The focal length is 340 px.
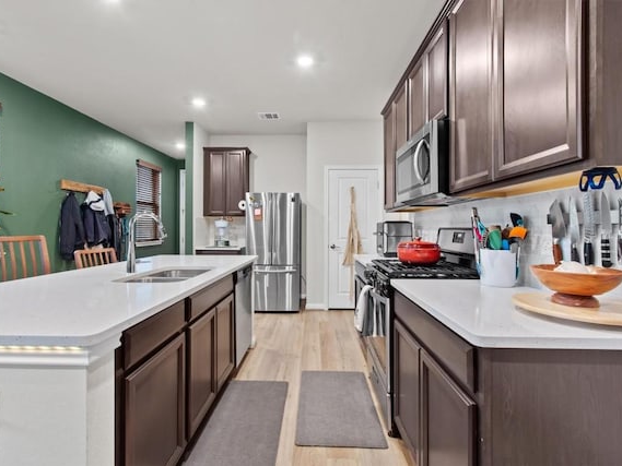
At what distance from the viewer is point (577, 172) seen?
112 centimetres

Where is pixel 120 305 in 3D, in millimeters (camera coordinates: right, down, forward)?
(-674, 255, 1176)

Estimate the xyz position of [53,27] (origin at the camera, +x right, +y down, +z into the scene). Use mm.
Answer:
(-1991, -1584, 2547)

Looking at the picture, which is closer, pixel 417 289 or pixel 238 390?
pixel 417 289

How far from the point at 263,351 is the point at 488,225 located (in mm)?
2227

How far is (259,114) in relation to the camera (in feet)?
14.8

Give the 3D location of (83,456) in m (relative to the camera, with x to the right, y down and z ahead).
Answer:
(-0.59, 0.58, 0.85)

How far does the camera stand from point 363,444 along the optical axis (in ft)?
6.04

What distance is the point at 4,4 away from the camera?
2280mm

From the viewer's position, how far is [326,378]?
8.66ft

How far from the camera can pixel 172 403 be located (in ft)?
4.61

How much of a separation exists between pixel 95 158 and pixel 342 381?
15.0 feet

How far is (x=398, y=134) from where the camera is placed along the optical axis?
9.27 feet

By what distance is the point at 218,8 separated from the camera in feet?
7.74

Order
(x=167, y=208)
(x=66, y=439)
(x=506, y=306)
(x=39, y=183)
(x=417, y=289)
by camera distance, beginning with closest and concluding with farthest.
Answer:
1. (x=66, y=439)
2. (x=506, y=306)
3. (x=417, y=289)
4. (x=39, y=183)
5. (x=167, y=208)

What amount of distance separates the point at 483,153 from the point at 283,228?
345cm

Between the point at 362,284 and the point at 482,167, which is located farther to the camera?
the point at 362,284

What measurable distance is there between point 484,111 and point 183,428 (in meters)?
1.95

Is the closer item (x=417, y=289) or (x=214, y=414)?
(x=417, y=289)

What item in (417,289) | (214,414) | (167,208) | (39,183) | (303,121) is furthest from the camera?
(167,208)

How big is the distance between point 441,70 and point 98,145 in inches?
191

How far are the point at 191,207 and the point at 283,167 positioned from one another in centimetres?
159

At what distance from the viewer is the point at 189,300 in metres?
1.59
